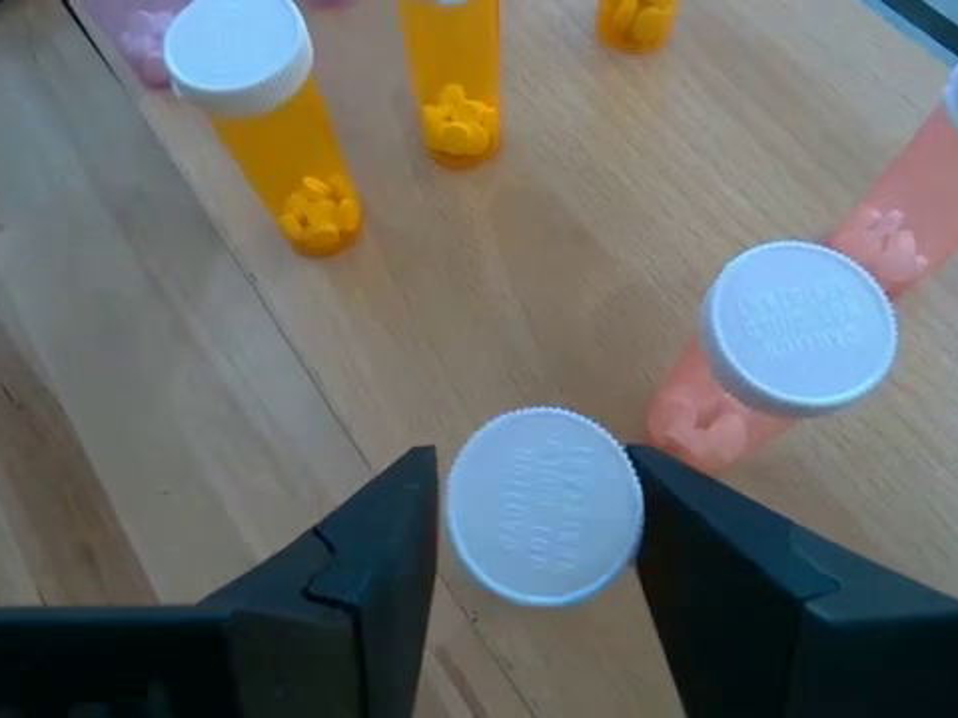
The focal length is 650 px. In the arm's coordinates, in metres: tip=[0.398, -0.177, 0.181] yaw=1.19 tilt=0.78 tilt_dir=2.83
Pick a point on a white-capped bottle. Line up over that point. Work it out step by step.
White-capped bottle: pixel (545, 503)
Going straight down, the gripper lands at: (543, 470)
Error right in the image ≈ 0.000 m
Error up in the image ≈ -0.010 m
Image right, in the arm's axes = (cos(yaw), sin(yaw)) = (cos(1.19), sin(1.19)) = (0.372, 0.928)
Image up, in the arm's axes = (-sin(yaw), cos(yaw)) = (-0.928, 0.372)
Move = error right × image right + error up × image up = 0.000 × (0.372, 0.928) + (-0.010) × (-0.928, 0.372) = (0.009, -0.004) m
Goal = tip + move = (0.398, -0.177) + (0.009, -0.004) = (0.407, -0.181) m
Distance to move = √(0.009² + (-0.004)²) = 0.010 m
Lined up already (within 0.02 m)? 0.010 < 0.02, so yes
